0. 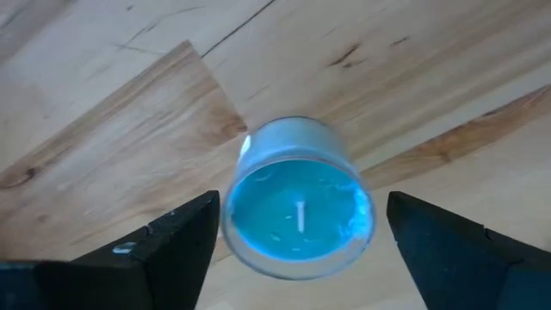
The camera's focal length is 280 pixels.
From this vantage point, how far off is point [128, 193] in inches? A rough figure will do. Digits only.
6

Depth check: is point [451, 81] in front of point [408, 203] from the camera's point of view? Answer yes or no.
No.

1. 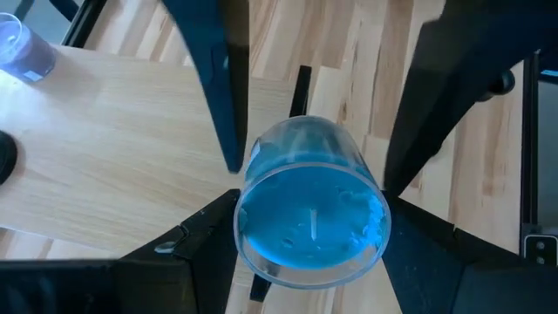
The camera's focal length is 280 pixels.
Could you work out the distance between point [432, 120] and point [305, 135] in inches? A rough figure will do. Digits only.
2

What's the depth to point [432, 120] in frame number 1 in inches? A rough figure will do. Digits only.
4

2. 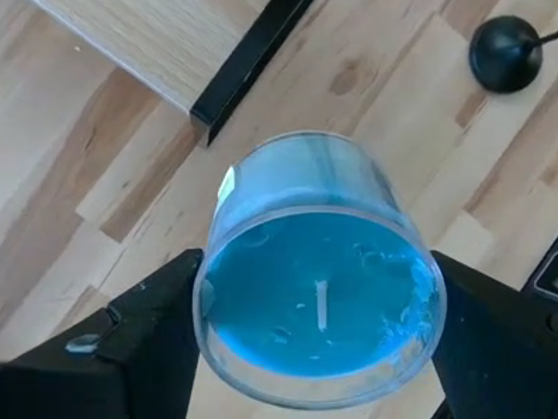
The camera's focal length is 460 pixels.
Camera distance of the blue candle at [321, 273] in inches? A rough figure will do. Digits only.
4

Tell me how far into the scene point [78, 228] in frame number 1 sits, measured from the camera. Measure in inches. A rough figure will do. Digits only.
10

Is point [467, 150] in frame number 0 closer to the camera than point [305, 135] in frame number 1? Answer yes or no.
No.

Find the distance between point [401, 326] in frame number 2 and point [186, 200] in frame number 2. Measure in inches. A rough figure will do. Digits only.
12

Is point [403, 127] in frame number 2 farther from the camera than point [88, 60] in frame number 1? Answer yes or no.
Yes.

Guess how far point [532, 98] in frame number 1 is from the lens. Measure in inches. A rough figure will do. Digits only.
17

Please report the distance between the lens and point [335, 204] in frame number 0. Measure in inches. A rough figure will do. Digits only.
4

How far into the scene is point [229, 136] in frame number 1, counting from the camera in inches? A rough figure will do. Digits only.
4

